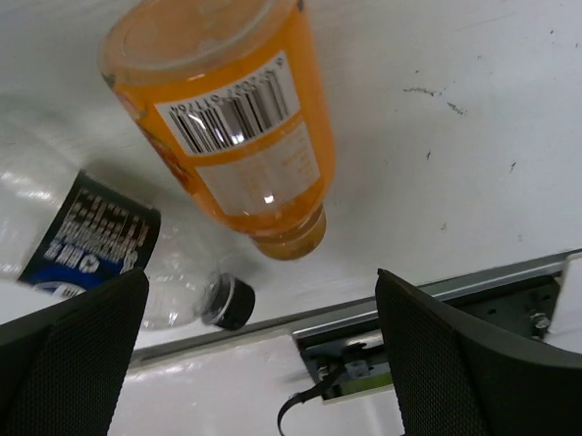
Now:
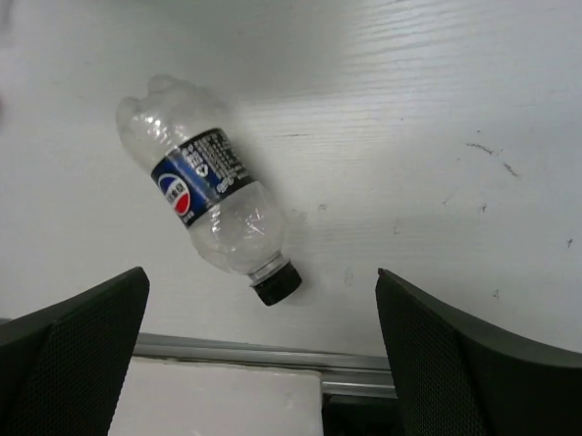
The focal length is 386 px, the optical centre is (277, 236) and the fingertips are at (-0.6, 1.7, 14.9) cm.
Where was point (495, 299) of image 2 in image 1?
[442, 231]
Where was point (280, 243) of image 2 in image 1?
[215, 264]
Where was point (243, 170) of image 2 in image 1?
[140, 228]
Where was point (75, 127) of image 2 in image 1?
out of view
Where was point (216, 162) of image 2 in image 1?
[101, 243]
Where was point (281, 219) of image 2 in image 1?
[208, 245]
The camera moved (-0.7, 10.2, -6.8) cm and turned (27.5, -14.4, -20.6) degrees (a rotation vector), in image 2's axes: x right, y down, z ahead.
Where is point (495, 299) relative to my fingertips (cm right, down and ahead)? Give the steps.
Same point in image 1: (442, 231)
Lens distortion: small
With the camera's turn undone = (442, 231) rotated by (-27.5, 14.4, 20.6) degrees = (565, 553)
Disparity in y = 553 - 299 = 254 px
Pixels from centre = 553 - 236 = 317 px
Depth = (focal length * move down - pixels from centre * move ahead) / disparity = (386 * 10.2 - 317 * (-6.8)) / 254 = (3937.2 - (-2155.6)) / 254 = 6092.8 / 254 = 24.0 cm
Right of the camera ~ 13.7 cm
Down from the camera ~ 4.0 cm
Offset = (right, down, depth) - fingertips = (13.7, 4.0, 24.0) - (-0.6, 1.7, 14.9) = (14.3, 2.3, 9.1) cm
Between the fingers? no
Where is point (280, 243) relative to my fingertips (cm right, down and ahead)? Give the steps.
Same point in image 1: (215, 264)
Lens distortion: small
With the camera's turn undone = (215, 264) rotated by (-27.5, 14.4, 20.6) degrees = (267, 458)
Disparity in y = 458 - 243 = 215 px
Pixels from centre = 458 - 236 = 222 px
Depth = (focal length * move down - pixels from centre * move ahead) / disparity = (386 * 10.2 - 222 * (-6.8)) / 215 = (3937.2 - (-1509.6)) / 215 = 5446.8 / 215 = 25.3 cm
Right of the camera = (x - centre x) * depth / focal length = (280 - 277) * 25.3 / 386 = 0.2 cm
Down from the camera = (y - centre y) * depth / focal length = (243 - 236) * 25.3 / 386 = 0.5 cm
Offset = (right, down, depth) - fingertips = (0.2, 0.5, 25.3) - (-0.6, 1.7, 14.9) = (0.8, -1.2, 10.4) cm
Between the fingers? no
